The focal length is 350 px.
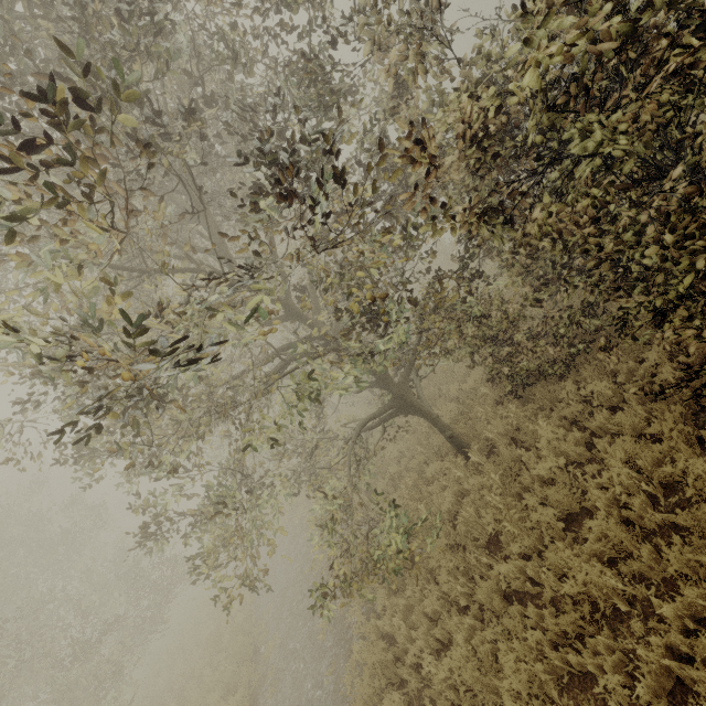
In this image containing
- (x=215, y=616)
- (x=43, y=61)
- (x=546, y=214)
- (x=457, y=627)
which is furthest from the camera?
(x=215, y=616)

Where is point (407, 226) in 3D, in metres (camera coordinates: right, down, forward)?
(0.73, -1.69, 4.73)

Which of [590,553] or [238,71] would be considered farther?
[238,71]

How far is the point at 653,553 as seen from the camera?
13.9 feet

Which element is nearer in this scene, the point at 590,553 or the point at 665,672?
the point at 665,672

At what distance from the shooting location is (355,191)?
2.71 m

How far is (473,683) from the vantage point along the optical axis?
4.55 metres

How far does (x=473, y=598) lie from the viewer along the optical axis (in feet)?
18.4

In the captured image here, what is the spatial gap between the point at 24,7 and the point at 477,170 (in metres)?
5.24

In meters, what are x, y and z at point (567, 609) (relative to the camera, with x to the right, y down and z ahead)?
(2.61, 3.12, 4.29)

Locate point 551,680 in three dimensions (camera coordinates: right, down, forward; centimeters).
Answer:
(241, 397, 429)

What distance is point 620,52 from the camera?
7.41 ft

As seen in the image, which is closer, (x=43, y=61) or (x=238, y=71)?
(x=43, y=61)

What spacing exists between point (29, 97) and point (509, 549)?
731cm

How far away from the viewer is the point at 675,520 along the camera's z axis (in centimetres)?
427

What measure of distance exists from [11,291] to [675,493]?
724cm

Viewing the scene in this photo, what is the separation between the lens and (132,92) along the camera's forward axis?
89.2 inches

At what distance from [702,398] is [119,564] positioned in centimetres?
2297

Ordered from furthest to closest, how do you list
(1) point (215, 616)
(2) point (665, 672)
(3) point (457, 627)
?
(1) point (215, 616)
(3) point (457, 627)
(2) point (665, 672)

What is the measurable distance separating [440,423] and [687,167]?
19.0ft

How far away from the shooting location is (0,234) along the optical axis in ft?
16.3

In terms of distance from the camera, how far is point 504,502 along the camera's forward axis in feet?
19.3

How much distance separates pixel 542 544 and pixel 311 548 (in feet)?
29.2
